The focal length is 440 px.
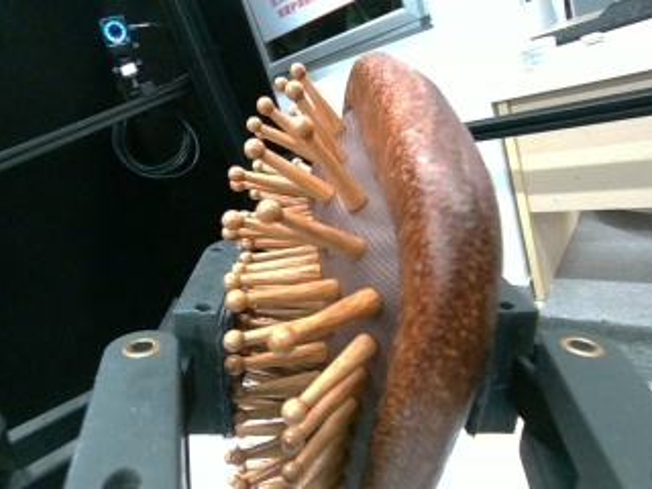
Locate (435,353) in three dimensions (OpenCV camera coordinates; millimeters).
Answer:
(14, 14, 59)

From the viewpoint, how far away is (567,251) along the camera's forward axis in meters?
1.633

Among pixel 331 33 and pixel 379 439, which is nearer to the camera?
pixel 379 439

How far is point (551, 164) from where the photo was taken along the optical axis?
1231 mm

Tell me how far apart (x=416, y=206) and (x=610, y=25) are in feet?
4.634

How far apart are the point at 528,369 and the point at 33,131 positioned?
129.8 centimetres

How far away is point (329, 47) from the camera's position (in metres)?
1.343

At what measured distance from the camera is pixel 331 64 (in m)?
1.372

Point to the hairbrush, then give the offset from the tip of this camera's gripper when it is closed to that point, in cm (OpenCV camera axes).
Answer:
(416, 284), offset (1.1, -0.1, -5.3)

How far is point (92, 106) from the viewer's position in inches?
46.17

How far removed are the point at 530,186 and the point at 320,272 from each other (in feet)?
4.422

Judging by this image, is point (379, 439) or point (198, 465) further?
point (198, 465)

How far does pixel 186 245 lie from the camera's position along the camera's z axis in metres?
1.463

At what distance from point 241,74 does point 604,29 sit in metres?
0.956

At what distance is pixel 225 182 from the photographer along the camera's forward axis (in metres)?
1.496

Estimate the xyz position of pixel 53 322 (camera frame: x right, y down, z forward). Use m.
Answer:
(-0.741, 0.214, 1.153)

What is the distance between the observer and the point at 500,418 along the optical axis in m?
0.082
